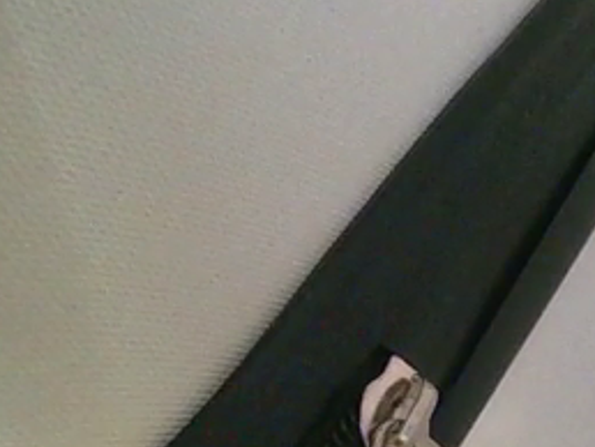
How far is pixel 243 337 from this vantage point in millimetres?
106

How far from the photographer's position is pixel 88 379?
0.322 feet

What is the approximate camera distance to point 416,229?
120mm

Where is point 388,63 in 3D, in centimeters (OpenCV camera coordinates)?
(1.2, -2.0, 12.0)

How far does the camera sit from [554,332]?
0.150m

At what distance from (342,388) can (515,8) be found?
6.4cm

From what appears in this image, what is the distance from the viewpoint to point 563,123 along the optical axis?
14.0 cm

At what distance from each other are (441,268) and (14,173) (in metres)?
0.055

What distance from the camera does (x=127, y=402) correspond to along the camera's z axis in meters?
0.100

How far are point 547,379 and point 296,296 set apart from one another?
2.44 inches

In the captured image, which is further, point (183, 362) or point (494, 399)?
point (494, 399)

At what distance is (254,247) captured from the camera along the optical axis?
10.7 cm

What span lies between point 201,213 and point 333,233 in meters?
0.018

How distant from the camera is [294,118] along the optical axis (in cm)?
11.0

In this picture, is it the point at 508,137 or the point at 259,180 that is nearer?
the point at 259,180

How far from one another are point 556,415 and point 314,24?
0.084 m

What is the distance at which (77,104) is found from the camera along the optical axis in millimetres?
97

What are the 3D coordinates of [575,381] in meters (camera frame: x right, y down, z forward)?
(0.051, 0.029, 0.159)

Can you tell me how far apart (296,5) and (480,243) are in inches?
1.61

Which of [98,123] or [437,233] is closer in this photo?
[98,123]

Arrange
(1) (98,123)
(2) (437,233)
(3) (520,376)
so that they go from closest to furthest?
1. (1) (98,123)
2. (2) (437,233)
3. (3) (520,376)

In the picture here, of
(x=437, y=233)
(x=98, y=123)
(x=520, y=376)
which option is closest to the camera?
(x=98, y=123)

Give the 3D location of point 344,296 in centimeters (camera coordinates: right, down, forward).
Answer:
(0.6, 0.9, 11.2)
